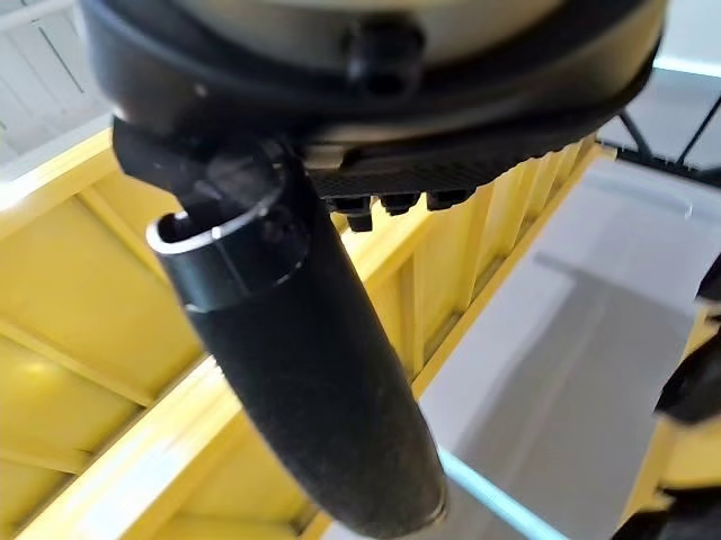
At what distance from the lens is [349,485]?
0.254 feet

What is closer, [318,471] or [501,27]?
[501,27]

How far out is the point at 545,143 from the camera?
2.37 inches

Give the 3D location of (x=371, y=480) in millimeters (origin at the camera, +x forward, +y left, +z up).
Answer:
(78, -2, -46)

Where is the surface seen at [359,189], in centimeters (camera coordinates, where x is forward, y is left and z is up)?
(7.5, 0.0, 2.0)

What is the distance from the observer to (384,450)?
0.08 m

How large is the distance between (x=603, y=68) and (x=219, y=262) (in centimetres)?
6.5

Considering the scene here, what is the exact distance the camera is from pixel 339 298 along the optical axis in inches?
2.58

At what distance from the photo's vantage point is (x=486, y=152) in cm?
6.1

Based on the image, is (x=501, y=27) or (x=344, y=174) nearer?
(x=501, y=27)

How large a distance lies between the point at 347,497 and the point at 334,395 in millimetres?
30

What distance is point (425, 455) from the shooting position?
3.45 inches

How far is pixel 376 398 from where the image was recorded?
73 mm

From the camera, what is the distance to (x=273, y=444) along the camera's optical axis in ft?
0.24

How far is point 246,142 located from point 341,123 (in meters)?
0.02

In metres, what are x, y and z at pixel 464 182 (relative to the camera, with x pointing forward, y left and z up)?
(0.076, -0.023, 0.022)

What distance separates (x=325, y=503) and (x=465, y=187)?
0.08 metres

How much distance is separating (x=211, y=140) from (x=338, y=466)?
0.227 feet

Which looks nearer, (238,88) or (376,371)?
(238,88)

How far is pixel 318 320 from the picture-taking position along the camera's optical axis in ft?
0.21

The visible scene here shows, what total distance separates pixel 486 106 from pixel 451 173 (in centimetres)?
1.9
